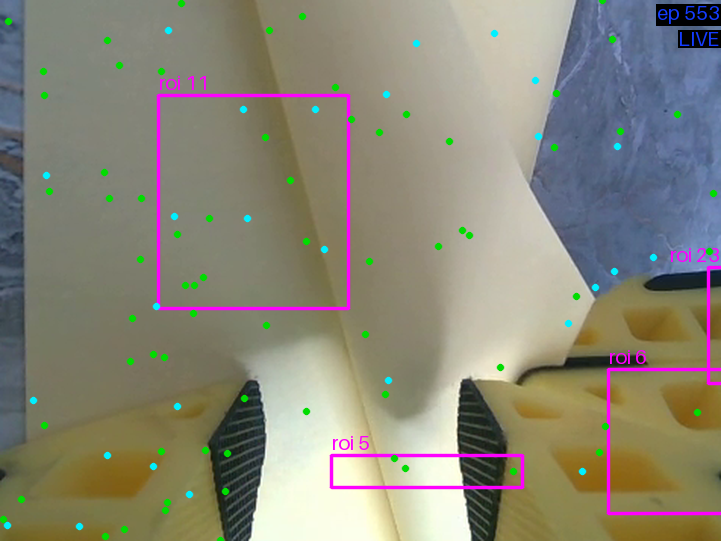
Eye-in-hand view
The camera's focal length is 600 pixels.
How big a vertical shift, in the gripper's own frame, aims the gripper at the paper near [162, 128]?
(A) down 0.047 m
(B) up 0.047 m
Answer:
B
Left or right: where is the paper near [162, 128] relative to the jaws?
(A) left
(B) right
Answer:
A
